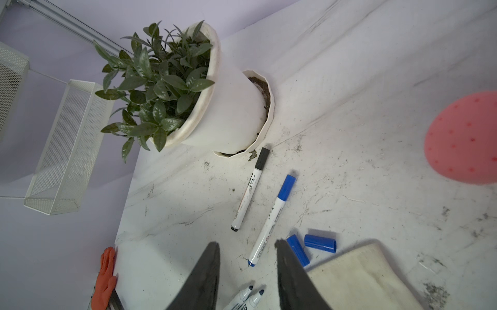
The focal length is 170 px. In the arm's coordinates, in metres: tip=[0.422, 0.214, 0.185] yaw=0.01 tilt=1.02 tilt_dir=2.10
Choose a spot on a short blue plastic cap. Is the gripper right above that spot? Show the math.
Short blue plastic cap: at (323, 243)
Going straight down, the gripper lands at: (327, 233)
Gap right in the image ≈ -0.002 m
Gap up in the image ≈ -0.010 m
Image right, in the arm's axes = (cos(yaw), sin(yaw)) = (cos(0.01), sin(0.01)) = (1.000, 0.010)
Image up, in the arm's axes = (-sin(yaw), cos(yaw)) = (-0.010, 1.000)
Move = gap right · image right + gap up · image up = -0.002 · (1.000, 0.010) + (-0.010) · (-0.010, 1.000) = (-0.002, -0.010) m
Goal = tip + move = (0.422, 0.214) + (-0.002, -0.010) = (0.420, 0.204) m
Length of the move = √((-0.002)² + (-0.010)²) = 0.010 m
Lined up (within 0.02 m)? 0.010 < 0.02, so yes
